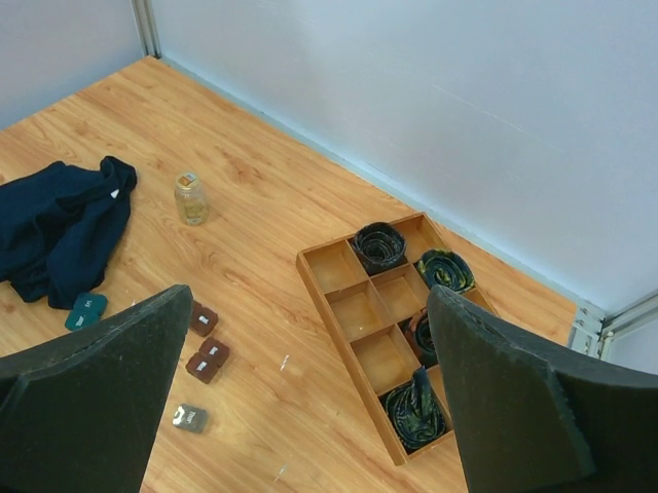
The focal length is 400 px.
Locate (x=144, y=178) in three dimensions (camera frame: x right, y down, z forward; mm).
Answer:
(-349, -127, 765)

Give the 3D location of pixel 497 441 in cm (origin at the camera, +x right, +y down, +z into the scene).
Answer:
(4.0, 4.6, 9.2)

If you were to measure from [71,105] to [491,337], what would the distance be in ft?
3.292

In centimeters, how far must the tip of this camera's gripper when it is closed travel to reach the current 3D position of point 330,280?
54.5

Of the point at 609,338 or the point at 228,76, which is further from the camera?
the point at 228,76

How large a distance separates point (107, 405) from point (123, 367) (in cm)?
1.0

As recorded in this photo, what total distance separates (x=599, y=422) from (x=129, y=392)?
104mm

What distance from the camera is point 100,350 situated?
9.1 centimetres

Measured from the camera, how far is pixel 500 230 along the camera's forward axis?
78.0 cm

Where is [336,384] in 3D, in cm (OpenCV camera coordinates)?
(1.6, 21.1, 60.0)

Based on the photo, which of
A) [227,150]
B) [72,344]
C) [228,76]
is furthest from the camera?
[228,76]

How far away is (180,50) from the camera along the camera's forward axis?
95.7 centimetres

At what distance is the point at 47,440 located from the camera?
0.243 ft

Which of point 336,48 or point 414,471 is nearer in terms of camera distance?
point 414,471

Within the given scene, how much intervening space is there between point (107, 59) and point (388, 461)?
100.9cm

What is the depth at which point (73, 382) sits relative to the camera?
8.1 centimetres

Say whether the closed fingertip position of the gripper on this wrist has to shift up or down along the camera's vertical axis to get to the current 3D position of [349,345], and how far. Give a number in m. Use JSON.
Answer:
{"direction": "down", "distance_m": 0.129}

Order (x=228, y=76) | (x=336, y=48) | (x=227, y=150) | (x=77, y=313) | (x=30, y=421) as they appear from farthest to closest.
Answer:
1. (x=228, y=76)
2. (x=227, y=150)
3. (x=336, y=48)
4. (x=77, y=313)
5. (x=30, y=421)

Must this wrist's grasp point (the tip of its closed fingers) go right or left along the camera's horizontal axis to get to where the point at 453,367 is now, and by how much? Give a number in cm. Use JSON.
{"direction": "right", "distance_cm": 4.5}

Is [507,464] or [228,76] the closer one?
[507,464]

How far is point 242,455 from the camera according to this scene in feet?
1.737

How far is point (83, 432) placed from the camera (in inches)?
3.34

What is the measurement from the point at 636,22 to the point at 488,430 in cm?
58.8

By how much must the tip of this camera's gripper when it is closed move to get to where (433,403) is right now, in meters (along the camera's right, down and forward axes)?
(0.151, 0.195, 0.386)

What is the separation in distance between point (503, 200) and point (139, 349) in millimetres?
736

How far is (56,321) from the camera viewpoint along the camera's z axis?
0.592 metres

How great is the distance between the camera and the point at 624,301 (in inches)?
28.61
